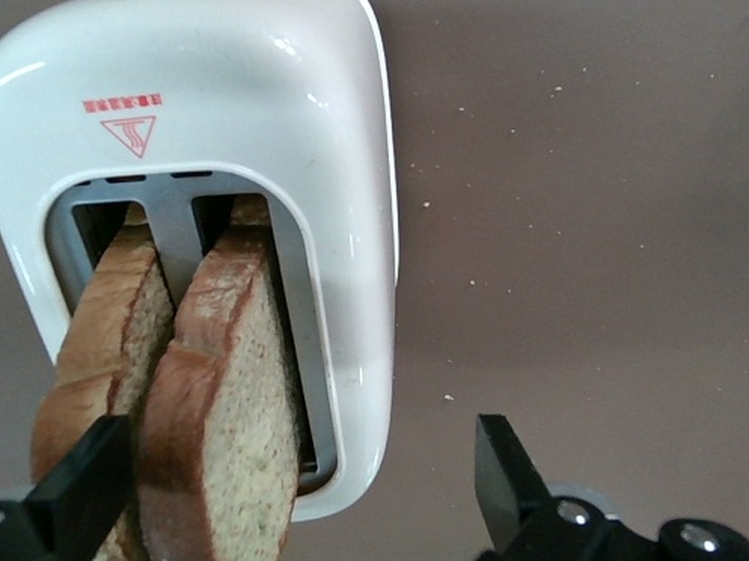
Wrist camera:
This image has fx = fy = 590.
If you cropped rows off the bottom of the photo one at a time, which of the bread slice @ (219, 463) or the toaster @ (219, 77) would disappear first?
the bread slice
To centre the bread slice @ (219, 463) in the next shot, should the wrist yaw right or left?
left
